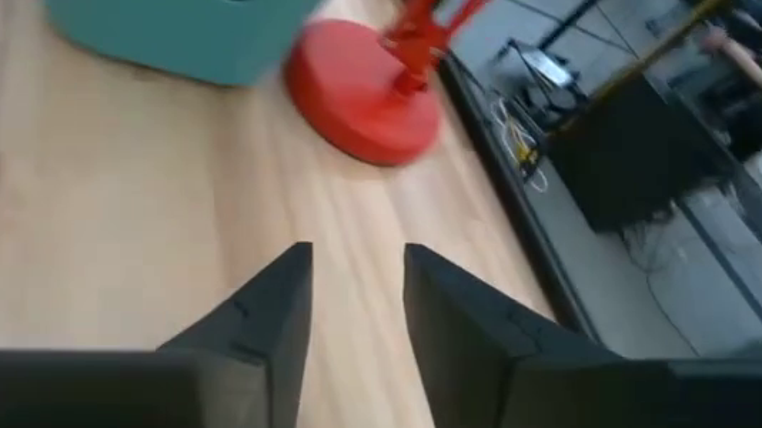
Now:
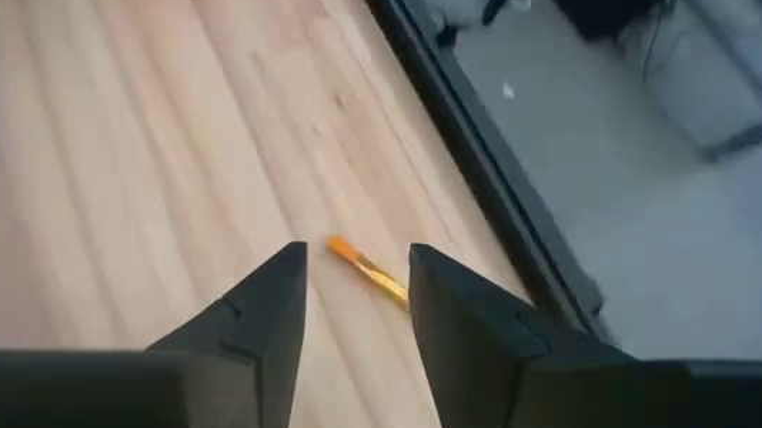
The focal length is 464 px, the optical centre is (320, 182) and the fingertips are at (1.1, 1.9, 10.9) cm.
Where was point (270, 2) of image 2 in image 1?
[438, 196]
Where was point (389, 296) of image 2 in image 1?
out of view
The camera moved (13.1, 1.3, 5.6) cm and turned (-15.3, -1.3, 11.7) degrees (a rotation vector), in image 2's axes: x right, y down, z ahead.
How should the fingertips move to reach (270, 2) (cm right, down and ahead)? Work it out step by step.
Match in image 1: (438, 196)
Lens distortion: small
Corrected for the turn = (438, 196) rotated by (15.3, 1.3, -11.7) degrees = (441, 44)
Disparity in x = 441 - 270 = 171 px
Pixels from centre = 441 - 320 = 121 px
Depth = (focal length * move right - pixels from centre * move ahead) / disparity = (464 * 13.1 - 121 * 5.6) / 171 = (6078.4 - 677.6) / 171 = 5400.8 / 171 = 31.6 cm
Right of the camera ~ -3.5 cm
Down from the camera ~ -12.4 cm
Offset = (right, down, depth) - fingertips = (-3.5, -12.4, 31.6) - (1.1, 1.9, 10.9) = (-4.6, -14.3, 20.7) cm
Between the fingers? no
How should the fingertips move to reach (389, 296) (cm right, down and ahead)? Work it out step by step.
Match in image 1: out of view, so can't triangulate
Estimated depth ~ 25.4 cm
Right of the camera = (x - centre x) * depth / focal length = (389 - 320) * 25.4 / 464 = 3.8 cm
Down from the camera = (y - centre y) * depth / focal length = (296 - 182) * 25.4 / 464 = 6.2 cm
Offset = (right, down, depth) - fingertips = (3.8, 6.2, 25.4) - (1.1, 1.9, 10.9) = (2.7, 4.3, 14.5) cm
Between the fingers? no
